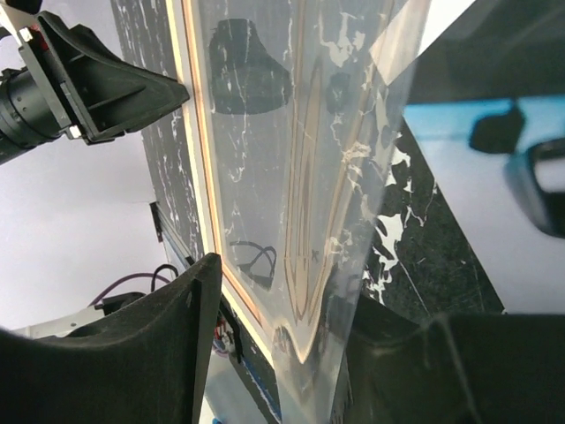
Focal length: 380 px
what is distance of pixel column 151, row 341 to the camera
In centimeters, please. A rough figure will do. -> Looks like 7 centimeters.
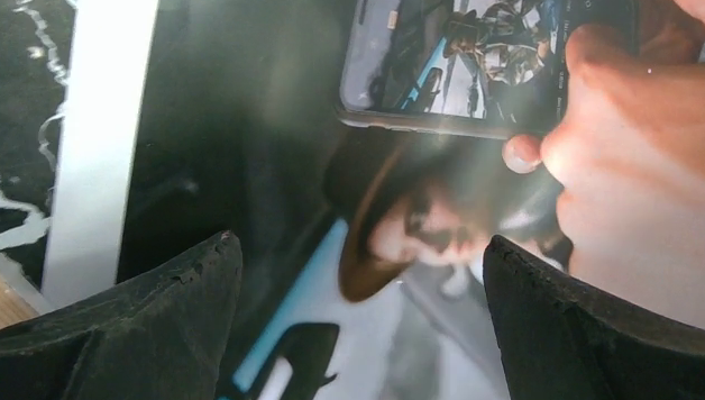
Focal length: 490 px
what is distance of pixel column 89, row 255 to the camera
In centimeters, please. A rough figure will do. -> Looks like 12 centimeters.
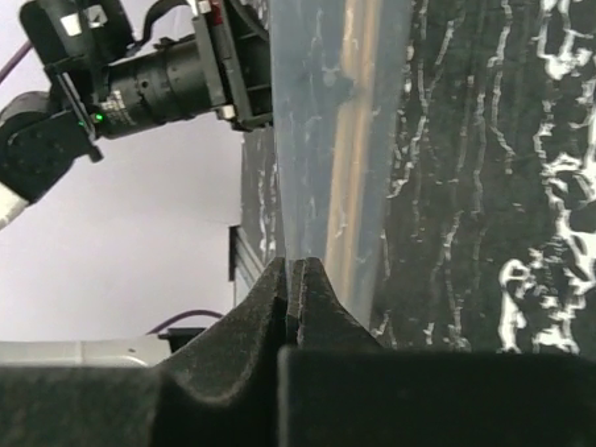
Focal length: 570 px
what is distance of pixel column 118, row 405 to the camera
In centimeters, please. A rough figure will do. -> Looks like 3 centimeters.
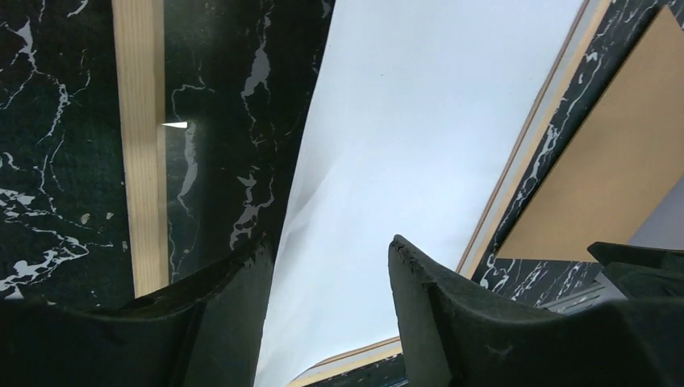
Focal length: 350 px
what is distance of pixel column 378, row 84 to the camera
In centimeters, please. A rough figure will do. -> Looks like 24 centimeters.
